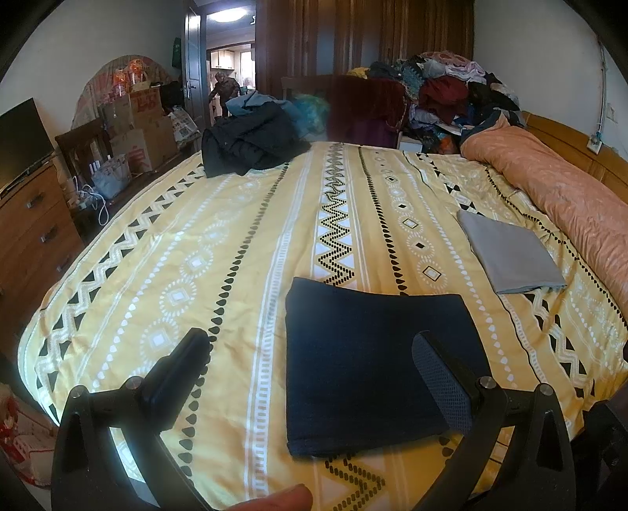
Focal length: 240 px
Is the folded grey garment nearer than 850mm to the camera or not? yes
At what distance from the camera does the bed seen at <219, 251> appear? roughly 515mm
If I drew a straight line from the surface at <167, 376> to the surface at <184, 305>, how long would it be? roughly 371mm
